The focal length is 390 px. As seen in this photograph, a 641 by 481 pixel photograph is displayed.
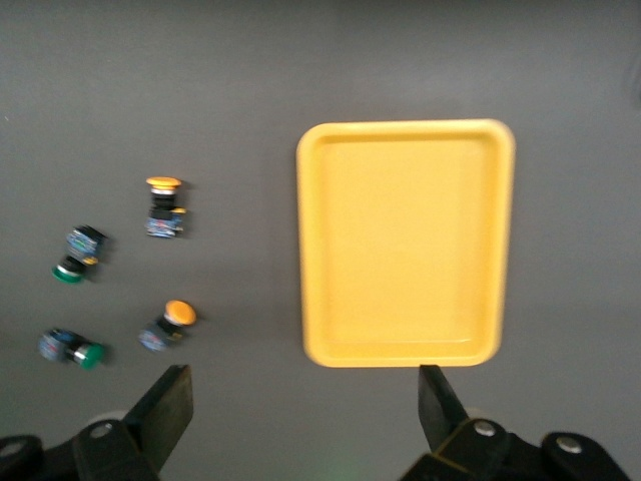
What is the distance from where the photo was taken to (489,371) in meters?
0.578

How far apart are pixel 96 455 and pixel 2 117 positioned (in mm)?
616

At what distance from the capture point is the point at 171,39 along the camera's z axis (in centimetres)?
49.1

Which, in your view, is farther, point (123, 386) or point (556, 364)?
point (123, 386)

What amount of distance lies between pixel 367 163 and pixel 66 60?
41.6 cm

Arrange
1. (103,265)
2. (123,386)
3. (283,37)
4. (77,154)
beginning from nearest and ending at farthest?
(283,37)
(77,154)
(103,265)
(123,386)

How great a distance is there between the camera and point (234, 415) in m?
0.615

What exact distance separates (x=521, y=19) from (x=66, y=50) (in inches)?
22.72

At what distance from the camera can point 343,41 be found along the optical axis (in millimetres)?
483

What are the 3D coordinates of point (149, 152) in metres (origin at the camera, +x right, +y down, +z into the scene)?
(-0.236, -0.122, 0.526)

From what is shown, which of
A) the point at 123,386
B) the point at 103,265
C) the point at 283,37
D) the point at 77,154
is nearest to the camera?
the point at 283,37

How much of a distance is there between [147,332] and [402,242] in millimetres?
384

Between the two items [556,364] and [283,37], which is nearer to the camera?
[283,37]

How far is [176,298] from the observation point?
574 mm

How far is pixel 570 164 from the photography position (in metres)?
0.505

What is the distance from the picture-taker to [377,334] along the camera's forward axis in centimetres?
56.9

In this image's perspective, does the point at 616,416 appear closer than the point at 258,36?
No

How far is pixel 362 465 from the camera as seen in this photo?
627mm

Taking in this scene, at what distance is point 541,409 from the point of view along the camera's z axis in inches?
23.23

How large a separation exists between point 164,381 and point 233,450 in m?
0.584

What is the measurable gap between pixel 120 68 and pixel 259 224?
27.2 centimetres

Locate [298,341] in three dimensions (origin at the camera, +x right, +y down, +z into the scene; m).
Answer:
(-0.036, 0.148, 0.580)

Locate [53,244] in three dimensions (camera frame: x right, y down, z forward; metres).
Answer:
(-0.395, 0.003, 0.562)
